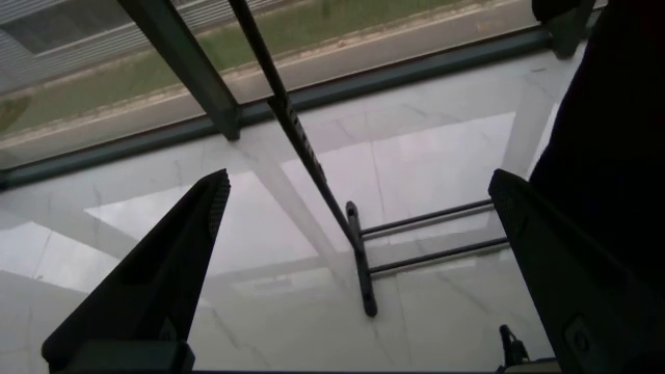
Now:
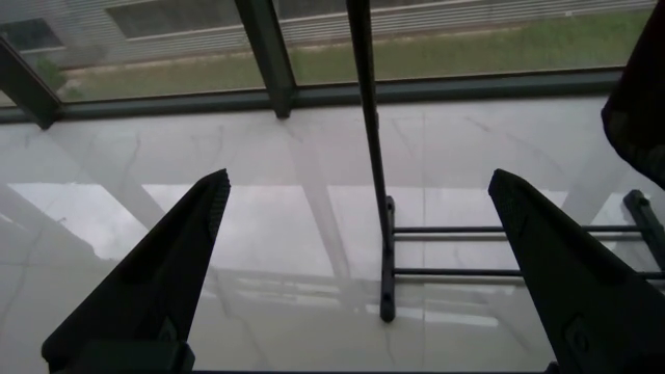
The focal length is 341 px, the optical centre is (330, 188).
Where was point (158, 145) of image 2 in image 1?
[118, 194]
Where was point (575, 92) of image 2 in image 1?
[494, 59]
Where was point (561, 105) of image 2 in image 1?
[484, 75]
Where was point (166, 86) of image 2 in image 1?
[108, 132]
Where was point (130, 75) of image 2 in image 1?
[66, 130]
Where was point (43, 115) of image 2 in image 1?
out of view
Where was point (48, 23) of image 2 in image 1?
out of view
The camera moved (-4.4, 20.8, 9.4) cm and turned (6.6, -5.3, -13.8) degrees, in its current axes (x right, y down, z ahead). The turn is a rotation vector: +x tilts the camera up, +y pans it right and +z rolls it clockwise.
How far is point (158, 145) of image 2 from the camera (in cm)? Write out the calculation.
Same point in image 1: (118, 194)
Lens distortion: small
With the camera's turn undone = (118, 194) rotated by (-6.6, 5.3, 13.8) degrees = (159, 187)
Parallax in y = 187 - 145 = 42 px
Pixels from centre = 187 - 188 = -1 px
Depth = (focal length * move down - pixels from centre * move ahead) / parallax = (341 * 20.8 - (-1) * 9.4) / 42 = (7092.8 - (-9.4)) / 42 = 7102.2 / 42 = 169.1 cm
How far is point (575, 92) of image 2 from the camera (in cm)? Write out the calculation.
Same point in image 1: (494, 59)
Lens distortion: small
With the camera's turn undone = (494, 59) rotated by (-6.6, 5.3, 13.8) degrees = (551, 143)
Parallax in y = 143 - 92 = 51 px
Pixels from centre = 143 - 188 = -45 px
Depth = (focal length * move down - pixels from centre * move ahead) / parallax = (341 * 20.8 - (-45) * 9.4) / 51 = (7092.8 - (-423)) / 51 = 7515.8 / 51 = 147.4 cm
